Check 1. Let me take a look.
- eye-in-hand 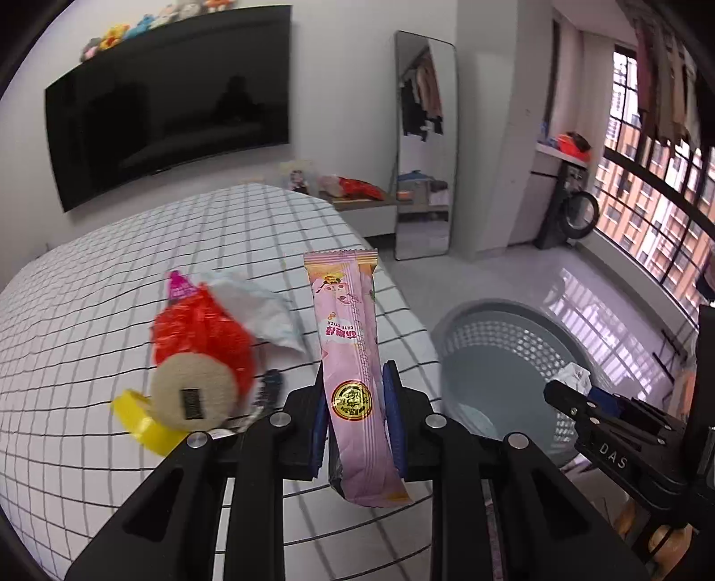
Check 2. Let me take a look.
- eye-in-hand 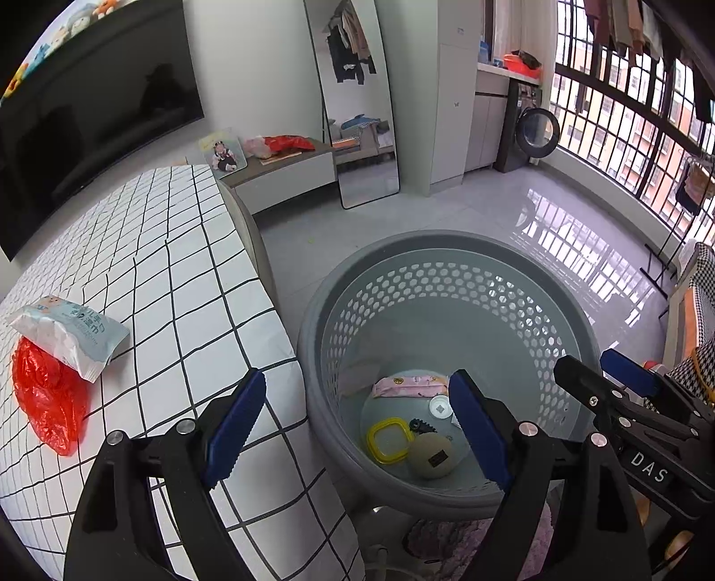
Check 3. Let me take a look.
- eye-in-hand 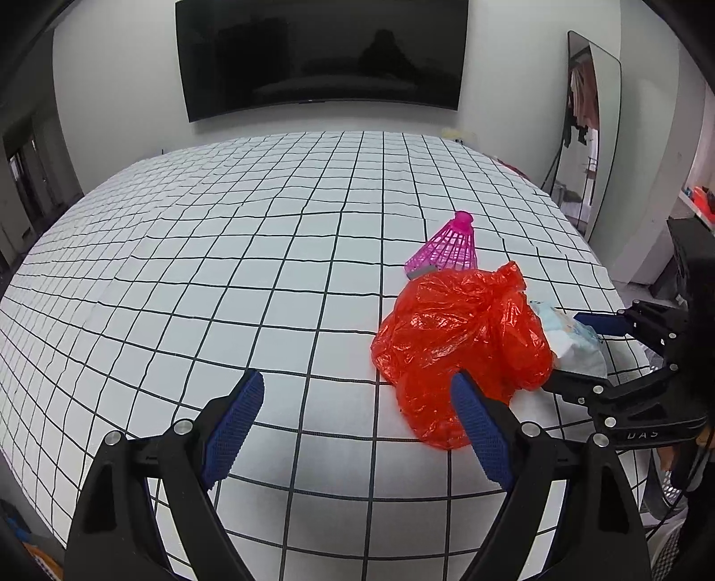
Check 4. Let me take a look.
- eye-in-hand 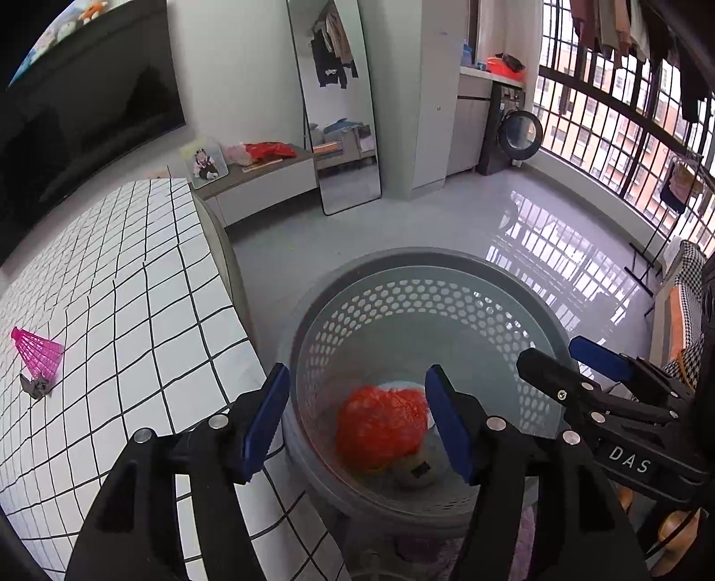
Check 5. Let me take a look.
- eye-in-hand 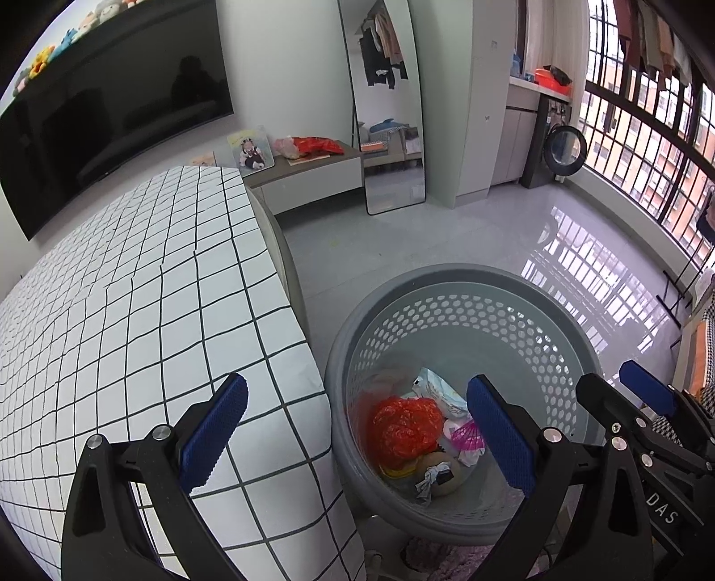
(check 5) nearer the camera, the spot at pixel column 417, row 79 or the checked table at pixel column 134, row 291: the checked table at pixel column 134, row 291
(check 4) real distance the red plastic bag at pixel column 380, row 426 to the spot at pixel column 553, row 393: 26 centimetres
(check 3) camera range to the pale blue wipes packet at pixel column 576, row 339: 13 centimetres
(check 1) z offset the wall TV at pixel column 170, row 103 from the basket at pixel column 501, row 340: 39 centimetres
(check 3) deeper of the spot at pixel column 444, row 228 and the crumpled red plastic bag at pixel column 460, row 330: the spot at pixel column 444, row 228
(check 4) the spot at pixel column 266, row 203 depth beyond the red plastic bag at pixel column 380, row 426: 97 centimetres
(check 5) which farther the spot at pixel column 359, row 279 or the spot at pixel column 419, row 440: the spot at pixel column 359, row 279
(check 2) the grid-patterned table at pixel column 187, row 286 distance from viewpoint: 20 centimetres
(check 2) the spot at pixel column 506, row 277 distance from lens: 27 centimetres
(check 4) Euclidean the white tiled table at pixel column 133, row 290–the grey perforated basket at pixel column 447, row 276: 34 centimetres
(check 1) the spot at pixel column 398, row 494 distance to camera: 8 centimetres
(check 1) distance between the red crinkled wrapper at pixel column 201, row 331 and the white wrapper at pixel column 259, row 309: 5 centimetres
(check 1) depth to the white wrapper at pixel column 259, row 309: 22 centimetres
